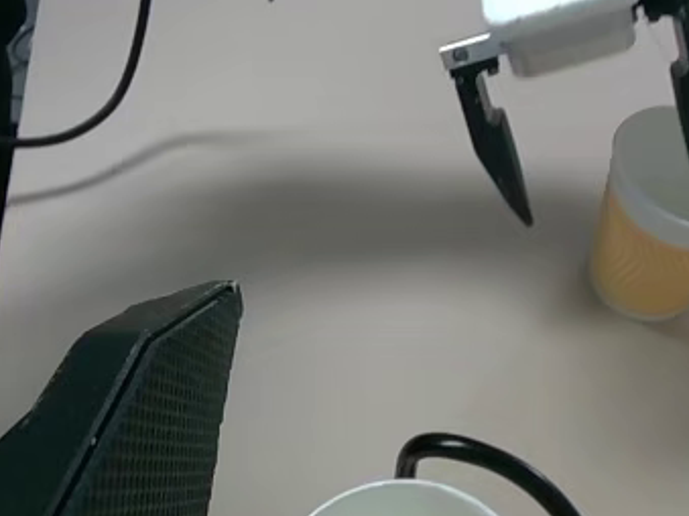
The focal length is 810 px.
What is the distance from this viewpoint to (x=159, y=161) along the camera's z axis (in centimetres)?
43.6

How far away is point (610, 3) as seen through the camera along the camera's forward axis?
0.239m

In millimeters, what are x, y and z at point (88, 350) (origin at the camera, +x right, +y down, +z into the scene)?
(-25, 9, 82)

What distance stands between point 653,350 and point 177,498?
1.065ft

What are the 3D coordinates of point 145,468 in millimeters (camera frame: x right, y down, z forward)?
(-18, 19, 76)

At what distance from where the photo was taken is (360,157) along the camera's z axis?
0.437m

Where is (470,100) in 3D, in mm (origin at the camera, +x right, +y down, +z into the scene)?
(51, -63, 316)

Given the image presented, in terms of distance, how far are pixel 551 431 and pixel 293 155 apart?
19.9 cm

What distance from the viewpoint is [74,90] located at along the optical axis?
18.39 inches

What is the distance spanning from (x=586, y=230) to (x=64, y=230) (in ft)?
0.859

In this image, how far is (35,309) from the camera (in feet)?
1.258

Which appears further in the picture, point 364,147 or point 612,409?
point 364,147

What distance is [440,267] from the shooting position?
39.3 centimetres

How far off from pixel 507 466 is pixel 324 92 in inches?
11.55

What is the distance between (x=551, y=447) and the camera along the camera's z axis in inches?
13.28

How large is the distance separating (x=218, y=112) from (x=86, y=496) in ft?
1.337

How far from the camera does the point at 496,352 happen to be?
14.37 inches

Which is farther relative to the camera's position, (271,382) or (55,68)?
(55,68)

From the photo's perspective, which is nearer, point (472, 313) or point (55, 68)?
point (472, 313)

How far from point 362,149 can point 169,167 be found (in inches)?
4.04

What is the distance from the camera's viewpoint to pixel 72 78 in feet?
1.551
